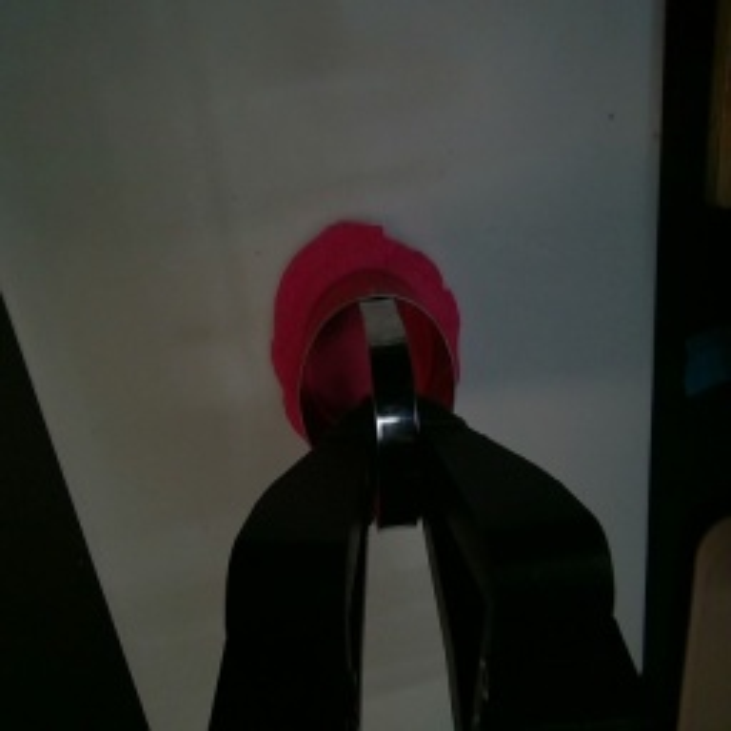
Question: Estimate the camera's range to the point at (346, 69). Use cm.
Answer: roughly 17.2 centimetres

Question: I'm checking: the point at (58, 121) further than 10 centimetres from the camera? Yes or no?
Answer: yes

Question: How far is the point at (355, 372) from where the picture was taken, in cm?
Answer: roughly 19.0 centimetres

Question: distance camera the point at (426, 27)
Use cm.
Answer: roughly 17.2 centimetres

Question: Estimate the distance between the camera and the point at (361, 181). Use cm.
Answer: roughly 18.3 centimetres

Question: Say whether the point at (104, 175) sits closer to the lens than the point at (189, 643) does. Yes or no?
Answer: yes

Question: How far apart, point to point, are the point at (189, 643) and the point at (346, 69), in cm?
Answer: roughly 21.7 centimetres

